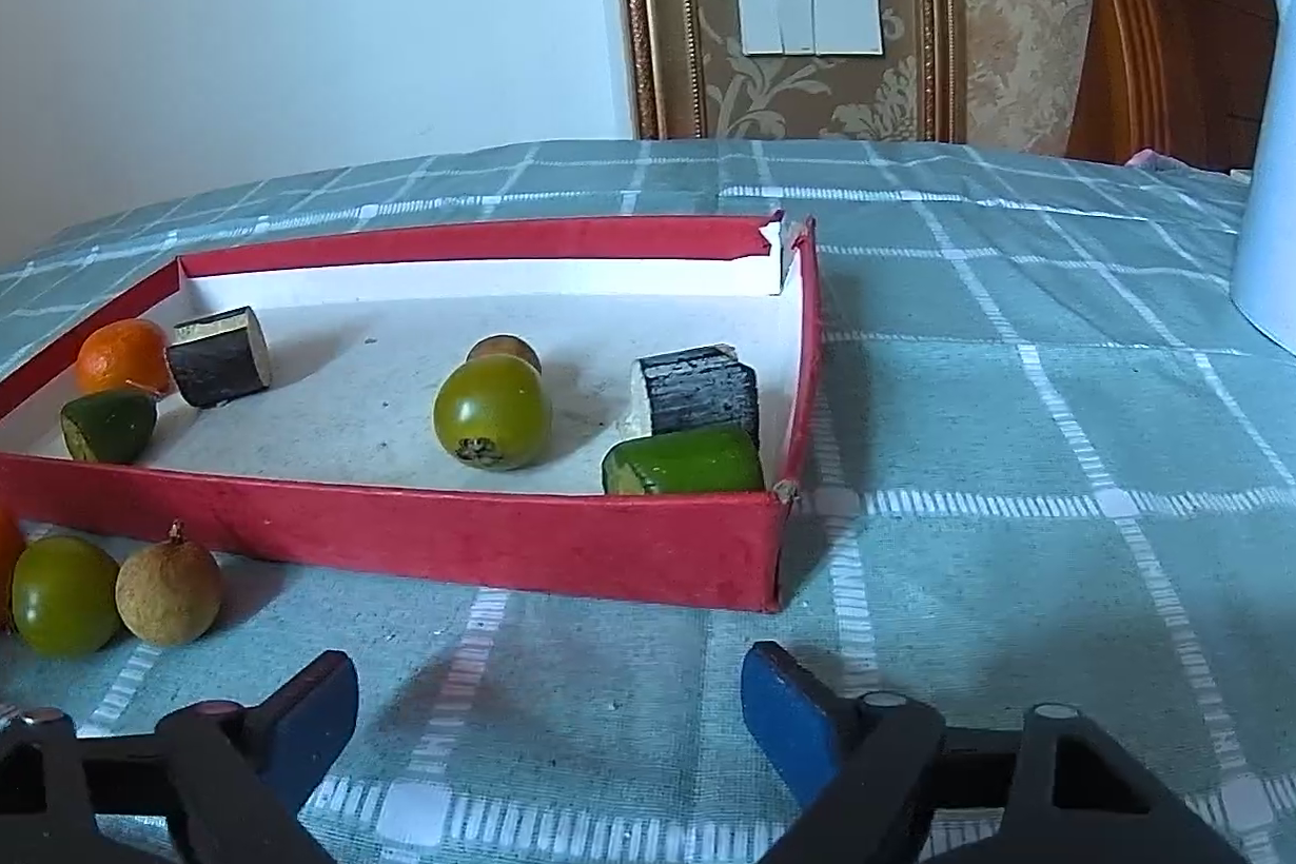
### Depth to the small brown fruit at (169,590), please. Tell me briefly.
Around 17.9 centimeters.

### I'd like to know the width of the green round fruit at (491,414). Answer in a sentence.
I'd say 3.4 centimeters.

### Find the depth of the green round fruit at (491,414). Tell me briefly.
Looks like 22.0 centimeters.

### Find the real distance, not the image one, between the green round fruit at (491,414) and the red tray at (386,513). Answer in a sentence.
They're about 5.0 centimeters apart.

